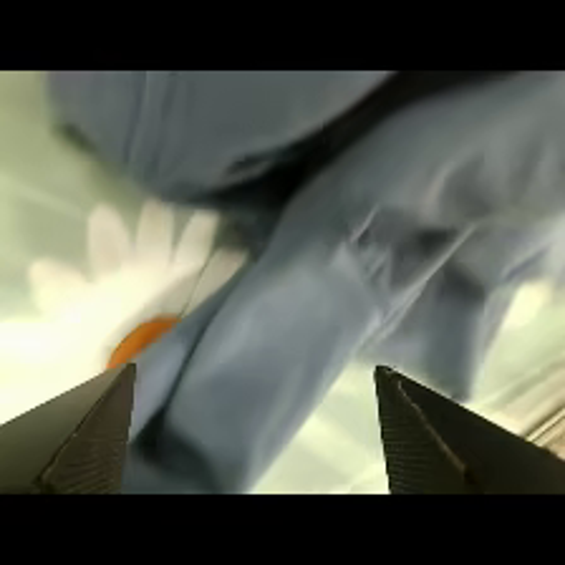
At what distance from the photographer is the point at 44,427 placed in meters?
0.087

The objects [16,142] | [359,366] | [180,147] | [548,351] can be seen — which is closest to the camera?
[16,142]

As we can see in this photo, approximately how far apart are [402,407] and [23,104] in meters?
0.125

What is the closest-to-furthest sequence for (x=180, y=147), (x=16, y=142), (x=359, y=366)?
(x=16, y=142) → (x=180, y=147) → (x=359, y=366)

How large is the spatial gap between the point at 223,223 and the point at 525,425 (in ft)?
1.346

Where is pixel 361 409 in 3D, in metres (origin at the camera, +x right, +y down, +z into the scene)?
(0.053, 0.064, 0.328)

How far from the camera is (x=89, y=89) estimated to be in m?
0.172

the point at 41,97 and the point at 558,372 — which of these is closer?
the point at 41,97

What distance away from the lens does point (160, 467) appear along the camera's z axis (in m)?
0.229

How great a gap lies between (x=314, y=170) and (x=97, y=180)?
0.079 m

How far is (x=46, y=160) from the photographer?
6.67 inches

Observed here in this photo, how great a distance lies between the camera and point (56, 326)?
0.612 ft

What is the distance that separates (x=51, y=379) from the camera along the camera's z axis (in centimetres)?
19.1

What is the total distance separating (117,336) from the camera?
204 millimetres

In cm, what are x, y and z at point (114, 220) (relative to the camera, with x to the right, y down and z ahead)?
(-4.6, -2.2, 19.0)

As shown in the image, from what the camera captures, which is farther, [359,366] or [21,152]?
[359,366]

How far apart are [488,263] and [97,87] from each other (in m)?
0.192

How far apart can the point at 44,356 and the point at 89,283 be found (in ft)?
0.086

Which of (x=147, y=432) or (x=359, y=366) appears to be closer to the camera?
(x=147, y=432)

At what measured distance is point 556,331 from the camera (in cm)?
50.7

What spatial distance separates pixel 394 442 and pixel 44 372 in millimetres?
120

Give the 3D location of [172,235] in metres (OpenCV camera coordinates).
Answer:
(-0.031, -0.019, 0.207)

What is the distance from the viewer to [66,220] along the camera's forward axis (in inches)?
7.03
